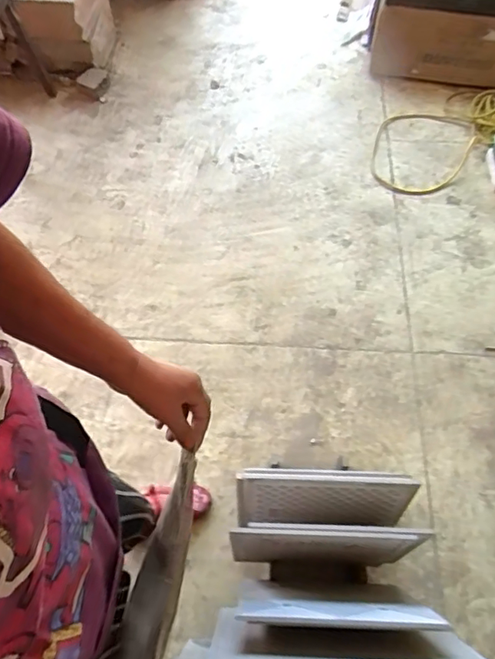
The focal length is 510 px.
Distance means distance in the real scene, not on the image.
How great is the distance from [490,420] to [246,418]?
650 mm

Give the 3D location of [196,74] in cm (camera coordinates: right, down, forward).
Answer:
(-23.3, -117.1, 233.2)

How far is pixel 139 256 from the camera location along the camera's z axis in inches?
67.58

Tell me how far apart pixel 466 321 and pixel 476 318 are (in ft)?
0.115

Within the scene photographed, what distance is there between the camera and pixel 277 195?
6.059 ft

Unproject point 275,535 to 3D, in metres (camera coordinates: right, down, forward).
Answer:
(0.046, 0.343, 0.868)

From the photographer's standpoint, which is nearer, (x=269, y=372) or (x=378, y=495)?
(x=378, y=495)

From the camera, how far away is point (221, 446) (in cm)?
138.0

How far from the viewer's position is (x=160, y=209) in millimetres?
1839

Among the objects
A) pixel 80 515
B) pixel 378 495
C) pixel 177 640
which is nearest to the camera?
pixel 80 515

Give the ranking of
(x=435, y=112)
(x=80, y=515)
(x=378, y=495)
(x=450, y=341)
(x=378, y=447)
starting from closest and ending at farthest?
(x=80, y=515) → (x=378, y=495) → (x=378, y=447) → (x=450, y=341) → (x=435, y=112)

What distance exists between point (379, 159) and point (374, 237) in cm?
34.8

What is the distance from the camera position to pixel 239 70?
233.0cm

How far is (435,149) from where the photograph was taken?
73.32 inches

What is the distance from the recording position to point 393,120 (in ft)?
6.435

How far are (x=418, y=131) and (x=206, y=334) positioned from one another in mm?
1143

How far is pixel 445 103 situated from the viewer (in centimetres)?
194.7

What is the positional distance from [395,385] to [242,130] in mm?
1219

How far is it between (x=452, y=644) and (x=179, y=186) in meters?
1.605

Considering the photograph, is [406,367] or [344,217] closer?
[406,367]

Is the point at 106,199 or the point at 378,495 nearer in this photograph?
the point at 378,495

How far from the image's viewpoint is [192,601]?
1195 mm

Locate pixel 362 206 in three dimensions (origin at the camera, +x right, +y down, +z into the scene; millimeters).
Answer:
(396, -424, 1769)
